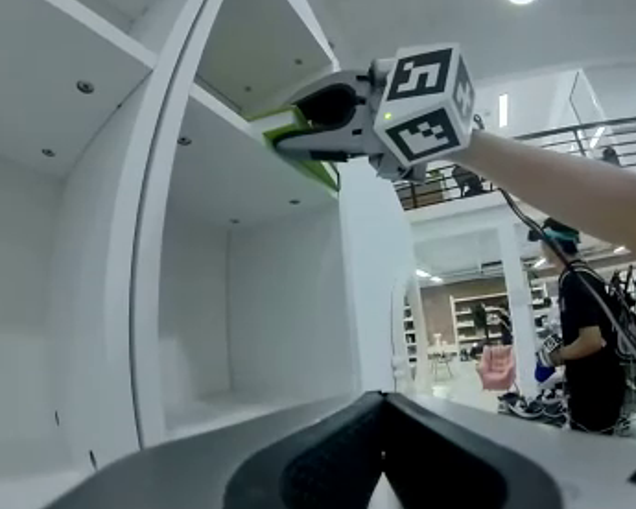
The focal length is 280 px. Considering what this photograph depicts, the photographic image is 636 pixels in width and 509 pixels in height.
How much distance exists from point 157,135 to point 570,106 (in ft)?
21.254

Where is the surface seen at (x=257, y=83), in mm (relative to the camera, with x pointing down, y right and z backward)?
(-351, -138, -536)

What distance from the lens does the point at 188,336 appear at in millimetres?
431

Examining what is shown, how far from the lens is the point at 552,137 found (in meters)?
3.218

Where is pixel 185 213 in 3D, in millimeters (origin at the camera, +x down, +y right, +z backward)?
(-65, -211, -436)

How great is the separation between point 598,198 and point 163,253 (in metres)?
0.577

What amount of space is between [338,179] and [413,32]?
4326 mm

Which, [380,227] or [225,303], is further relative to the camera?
[380,227]

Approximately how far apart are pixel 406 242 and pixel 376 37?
134.80 inches

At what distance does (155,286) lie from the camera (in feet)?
0.566

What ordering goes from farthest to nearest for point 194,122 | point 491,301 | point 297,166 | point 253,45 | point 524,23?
point 491,301
point 524,23
point 253,45
point 297,166
point 194,122

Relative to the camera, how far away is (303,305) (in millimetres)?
418

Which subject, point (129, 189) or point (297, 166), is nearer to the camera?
point (129, 189)

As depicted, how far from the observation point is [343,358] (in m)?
0.372

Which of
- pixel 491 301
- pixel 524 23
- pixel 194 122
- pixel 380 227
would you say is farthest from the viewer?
pixel 491 301

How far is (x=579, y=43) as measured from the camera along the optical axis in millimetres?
2434

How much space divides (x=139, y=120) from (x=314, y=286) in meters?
0.300

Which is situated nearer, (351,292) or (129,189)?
(129,189)

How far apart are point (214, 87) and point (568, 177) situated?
0.646 meters

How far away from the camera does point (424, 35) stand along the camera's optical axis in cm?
319.7

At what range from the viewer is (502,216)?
10.100ft

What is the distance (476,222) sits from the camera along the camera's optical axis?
3237 mm

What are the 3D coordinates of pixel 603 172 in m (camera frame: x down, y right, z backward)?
(-0.094, 0.303, -0.197)
